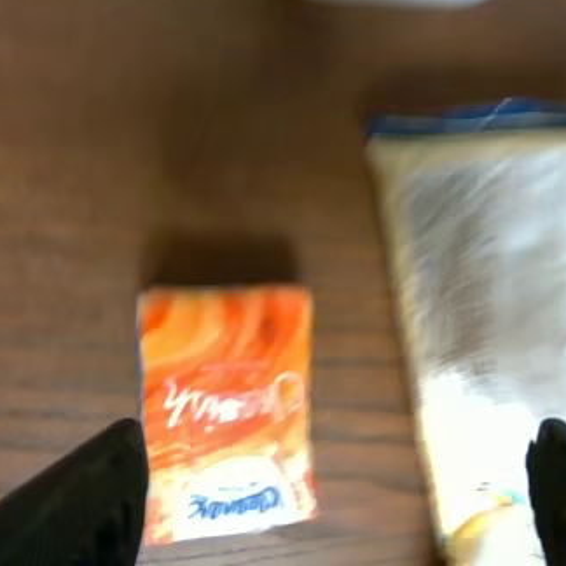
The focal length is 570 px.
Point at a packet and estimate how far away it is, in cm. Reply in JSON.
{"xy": [222, 336], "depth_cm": 16.2}
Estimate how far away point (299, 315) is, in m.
0.171
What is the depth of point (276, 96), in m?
0.201
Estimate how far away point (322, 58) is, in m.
0.206
